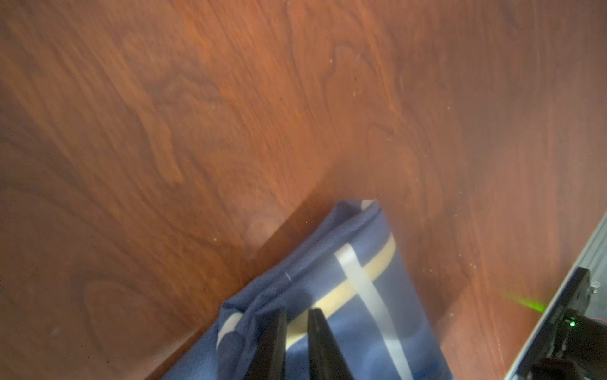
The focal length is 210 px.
Query: Can you tell how far the surface at 157,243 is from the camera in centimetres?
Result: 8.8
Query: What depth would a depth sensor at the camera report for the surface at 396,345 in centimetres?
Result: 13.4
Query: If you stretched a string from the surface at 396,345 straight to the surface at 100,197, how long would it be in centimetres?
Result: 17.2
Query: The surface at 476,217 vs the surface at 100,197: is the first one farther from the camera?
Result: Yes
Query: At what distance from the camera does the surface at 53,14 appear in centimetres?
Result: 6.9
Query: I need the actual distance from the surface at 476,217 to the surface at 53,14, not the on-screen one. [centimetres]
Result: 27.6
Query: Which is closer to where the photo was taken from, the surface at 170,302 or the surface at 355,190?
Result: surface at 170,302
Query: What is the Euclidean distance between the surface at 170,302 and the surface at 157,243 in centimetres?
Result: 2.6
